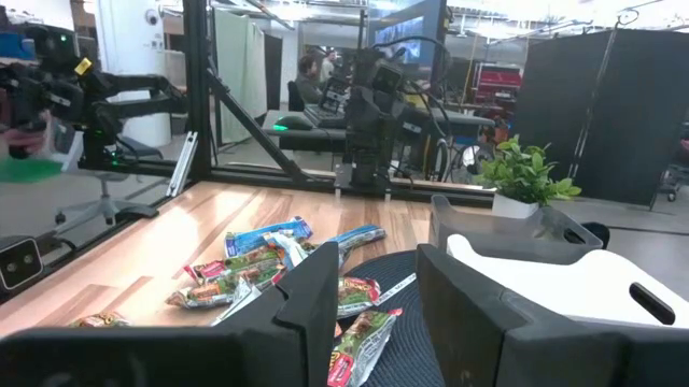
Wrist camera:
<question>You're looking through the wrist camera. How would you move to aim straight at the white label strip near column 391, row 294?
A: right by 0.04 m, down by 0.20 m B: left by 0.04 m, down by 0.20 m C: left by 0.04 m, up by 0.20 m D: right by 0.04 m, up by 0.20 m</question>
<answer>A</answer>
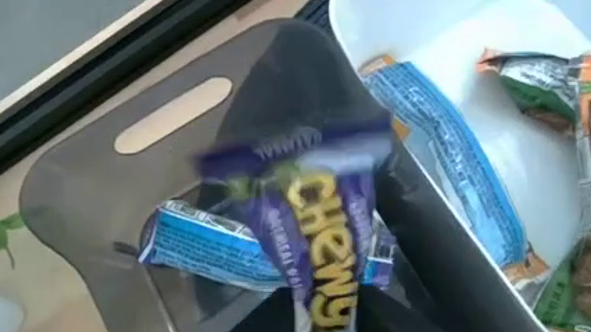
<question>You're looking through the wrist camera. How would you move to aim straight at the white bin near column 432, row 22?
A: right by 0.06 m, up by 0.08 m B: left by 0.06 m, up by 0.08 m C: right by 0.06 m, down by 0.08 m D: left by 0.06 m, down by 0.08 m</question>
<answer>A</answer>
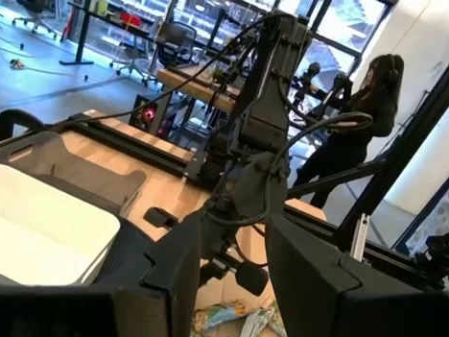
<question>You're looking through the wrist camera. How would you move to aim straight at the white bin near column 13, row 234?
A: left by 0.27 m, down by 0.16 m B: right by 0.27 m, down by 0.16 m C: right by 0.27 m, up by 0.16 m D: left by 0.27 m, up by 0.16 m</question>
<answer>A</answer>
